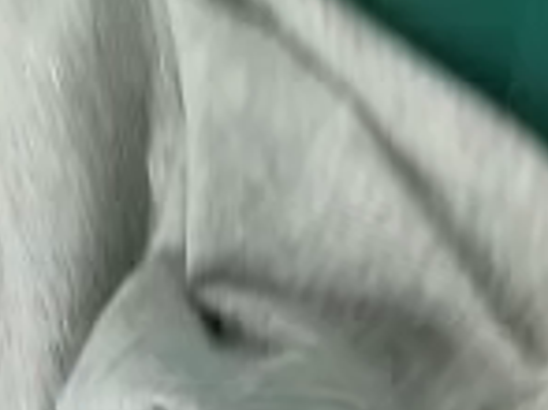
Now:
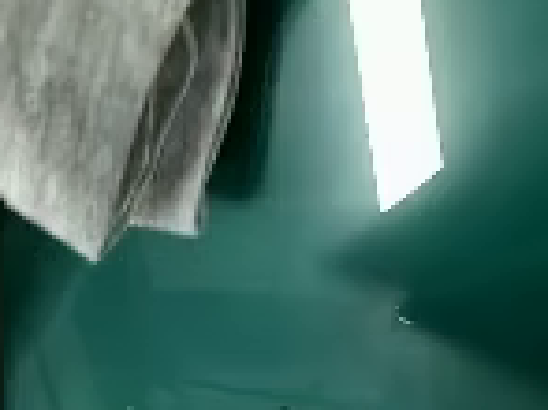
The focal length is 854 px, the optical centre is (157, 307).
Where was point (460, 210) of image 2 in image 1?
out of view
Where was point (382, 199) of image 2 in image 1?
out of view
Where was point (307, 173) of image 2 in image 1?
out of view
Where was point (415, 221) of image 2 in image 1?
out of view
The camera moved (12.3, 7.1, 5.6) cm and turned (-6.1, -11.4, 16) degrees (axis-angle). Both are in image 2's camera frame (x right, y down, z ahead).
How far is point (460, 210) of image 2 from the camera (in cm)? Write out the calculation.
Match in image 1: out of view, so can't triangulate
Depth by eye ≈ 13.8 cm
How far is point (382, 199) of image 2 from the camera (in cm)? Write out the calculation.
Match in image 1: out of view, so can't triangulate
Depth by eye ≈ 14.5 cm
